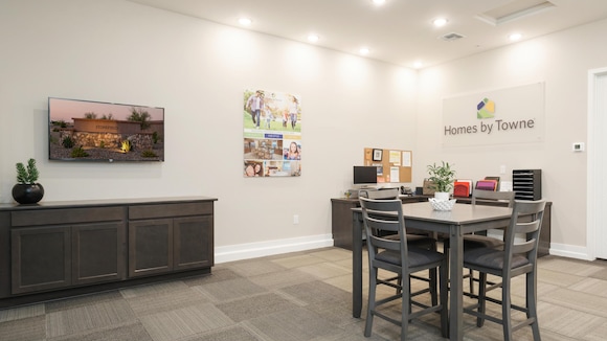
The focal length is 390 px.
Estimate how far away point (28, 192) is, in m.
3.453
